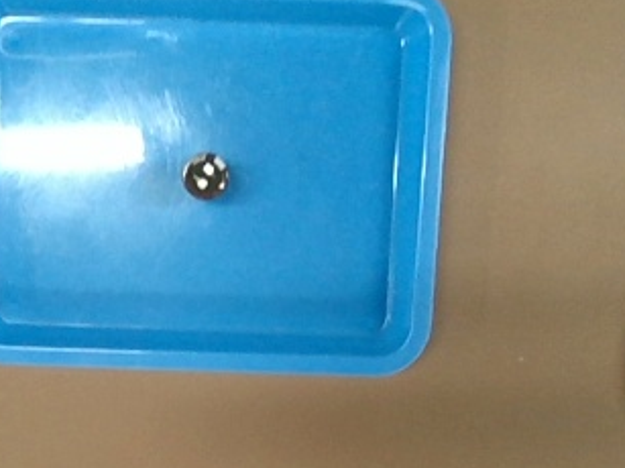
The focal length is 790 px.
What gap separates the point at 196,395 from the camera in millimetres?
568

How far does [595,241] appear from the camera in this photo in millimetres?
604

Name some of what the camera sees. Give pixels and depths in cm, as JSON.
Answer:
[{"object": "blue tray", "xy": [74, 235], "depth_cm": 55.1}]

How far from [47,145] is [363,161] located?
0.732ft

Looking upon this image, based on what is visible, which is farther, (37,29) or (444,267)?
(444,267)

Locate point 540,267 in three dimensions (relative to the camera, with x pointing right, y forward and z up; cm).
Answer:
(16.3, 60.0, -2.6)

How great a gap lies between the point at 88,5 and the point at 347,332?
11.42 inches

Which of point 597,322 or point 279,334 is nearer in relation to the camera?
point 279,334

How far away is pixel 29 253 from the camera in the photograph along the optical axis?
54.7cm

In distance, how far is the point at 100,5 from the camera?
0.534 meters

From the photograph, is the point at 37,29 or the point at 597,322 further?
the point at 597,322

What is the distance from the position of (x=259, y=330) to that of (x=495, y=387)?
0.181m

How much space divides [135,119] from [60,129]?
0.175 ft

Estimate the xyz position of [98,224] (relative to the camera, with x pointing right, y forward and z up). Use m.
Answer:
(-0.153, 0.553, 0.007)

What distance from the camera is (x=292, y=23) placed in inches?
22.28

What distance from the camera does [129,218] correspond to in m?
0.556

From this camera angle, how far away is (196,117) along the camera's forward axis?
1.837ft

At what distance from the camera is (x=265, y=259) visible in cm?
57.1
